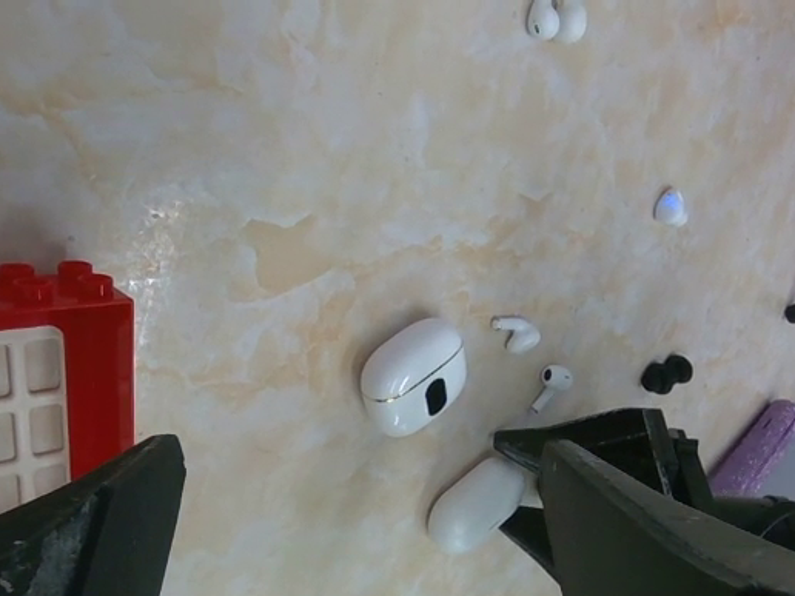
width of the white charging case seen at [415, 370] (centimetres)? Answer: About 5.2 cm, judging by the image.
When you look at this photo, can you tell me which of the two, the white earbud seen at [524, 334] or the white charging case seen at [415, 370], is positioned farther away from the camera that took it? Answer: It's the white earbud.
